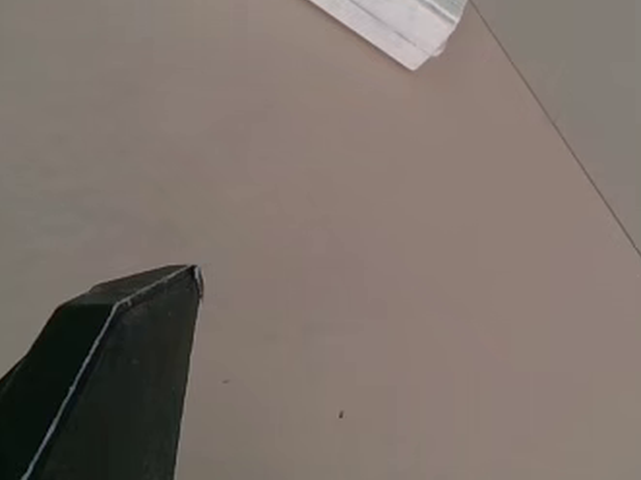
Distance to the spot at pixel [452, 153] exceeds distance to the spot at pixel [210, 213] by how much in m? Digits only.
0.078

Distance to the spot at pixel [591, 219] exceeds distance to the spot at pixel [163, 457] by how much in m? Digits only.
0.290

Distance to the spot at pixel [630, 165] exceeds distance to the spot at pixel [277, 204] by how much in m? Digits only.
0.114

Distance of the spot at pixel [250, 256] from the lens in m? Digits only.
0.269

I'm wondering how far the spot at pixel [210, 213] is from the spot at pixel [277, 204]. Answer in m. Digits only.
0.029

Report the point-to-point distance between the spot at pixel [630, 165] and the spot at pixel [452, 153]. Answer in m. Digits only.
0.119

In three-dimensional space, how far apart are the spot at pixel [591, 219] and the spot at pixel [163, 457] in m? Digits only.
0.331

